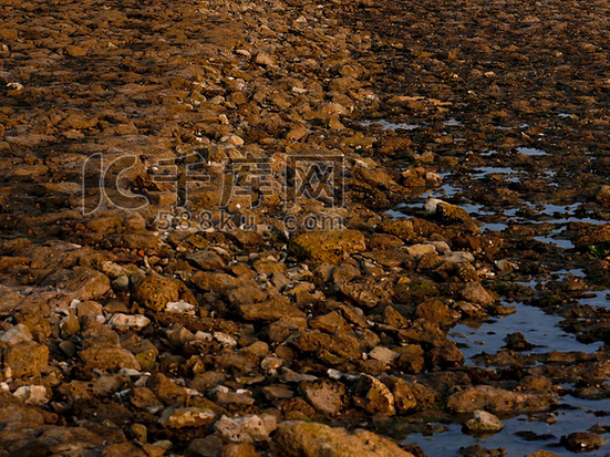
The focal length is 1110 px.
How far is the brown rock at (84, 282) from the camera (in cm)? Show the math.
Endpoints: (65, 284), (110, 284)
Actual size ≈ 21.7 cm
Apparent size = 110 − 65 = 45 px
Distance = focal length × actual size / apparent size = 1110 × 21.7 / 45 = 535.3 cm
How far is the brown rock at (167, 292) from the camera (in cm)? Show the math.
Endpoints: (131, 296), (188, 288)
Actual size ≈ 27.5 cm
Apparent size = √((188 − 131)² + (296 − 288)²) = 58 px
Distance = focal length × actual size / apparent size = 1110 × 27.5 / 58 = 526.3 cm
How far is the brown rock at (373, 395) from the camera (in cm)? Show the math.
Endpoints: (352, 399), (394, 399)
Actual size ≈ 17.6 cm
Apparent size = 394 − 352 = 42 px
Distance = focal length × actual size / apparent size = 1110 × 17.6 / 42 = 465.1 cm
